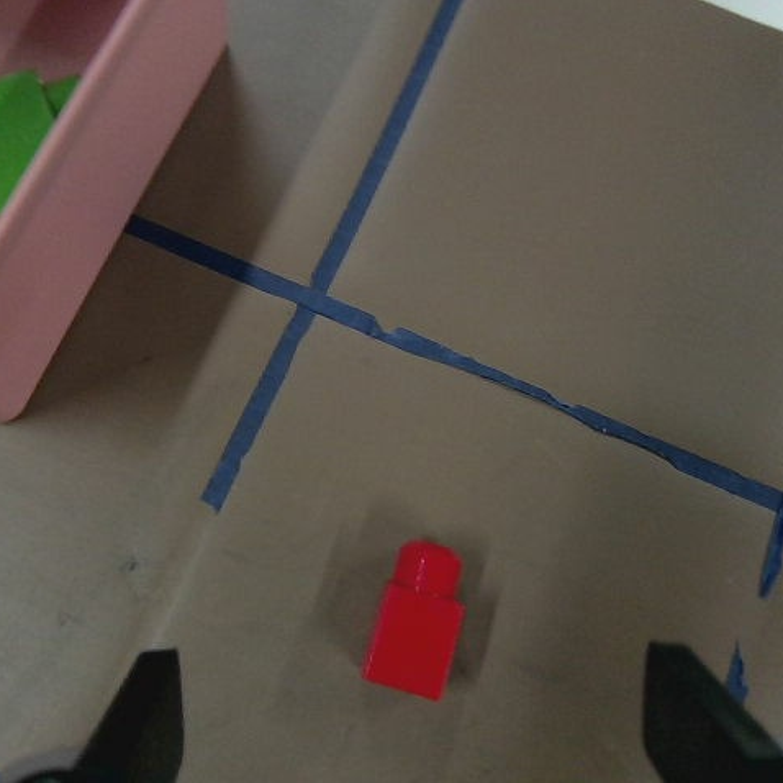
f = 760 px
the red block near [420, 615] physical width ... 3.1 centimeters
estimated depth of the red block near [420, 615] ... 29.0 centimeters
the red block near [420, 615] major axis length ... 5.6 centimeters
